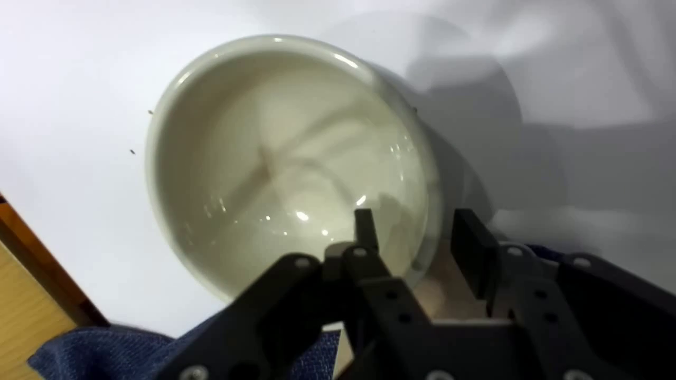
Of the two, the spot at 270,216 and the spot at 172,241, the one nearest the camera is the spot at 172,241.
Of the two, the spot at 129,34 and the spot at 393,139, the one nearest the camera is the spot at 393,139.
The picture puts the white bowl at 284,158 at a depth of 0.193 m.
From the viewpoint of this photo, the spot at 631,95 is 0.172 m away.
The depth of the spot at 191,178 is 0.171 m.
The spot at 524,123 lies at roughly 0.186 m from the camera.
The 3D distance between the spot at 191,178 and the white bowl at 284,158 comes to 0.045 m.
